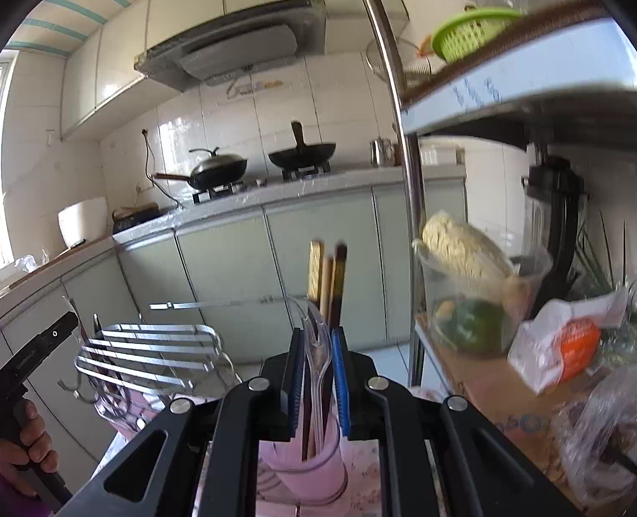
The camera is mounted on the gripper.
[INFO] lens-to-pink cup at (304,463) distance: 12.6 centimeters
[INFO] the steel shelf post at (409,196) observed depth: 43.5 centimeters
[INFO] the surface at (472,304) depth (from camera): 34.4 centimeters
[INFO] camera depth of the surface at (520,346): 26.7 centimeters
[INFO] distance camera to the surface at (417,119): 32.0 centimeters
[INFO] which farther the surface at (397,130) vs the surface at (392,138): The surface at (392,138)
